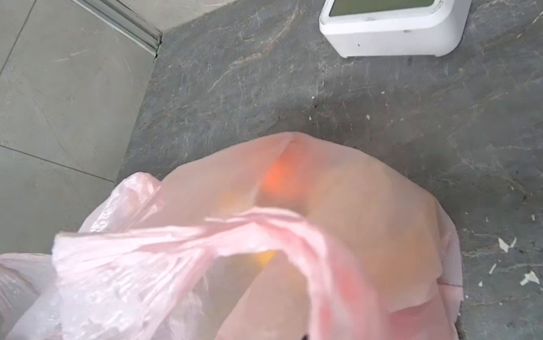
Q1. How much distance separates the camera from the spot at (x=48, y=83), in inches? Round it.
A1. Roughly 26 in

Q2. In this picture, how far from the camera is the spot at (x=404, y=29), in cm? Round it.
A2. Roughly 28 cm

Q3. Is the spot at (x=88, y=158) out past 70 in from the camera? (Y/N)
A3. N

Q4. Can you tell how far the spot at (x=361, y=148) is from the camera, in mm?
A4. Roughly 327 mm

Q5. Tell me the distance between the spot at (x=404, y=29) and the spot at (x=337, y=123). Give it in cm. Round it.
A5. Roughly 11 cm

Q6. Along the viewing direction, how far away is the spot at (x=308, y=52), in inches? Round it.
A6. Roughly 16 in

